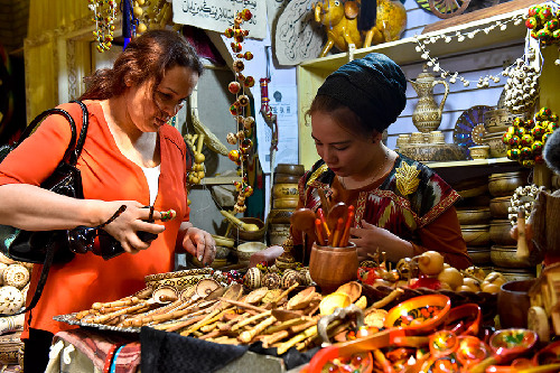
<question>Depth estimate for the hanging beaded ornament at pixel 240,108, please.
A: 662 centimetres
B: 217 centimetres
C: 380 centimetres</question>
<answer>C</answer>
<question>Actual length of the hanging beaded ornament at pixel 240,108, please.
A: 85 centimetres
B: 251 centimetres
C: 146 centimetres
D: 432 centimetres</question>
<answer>A</answer>
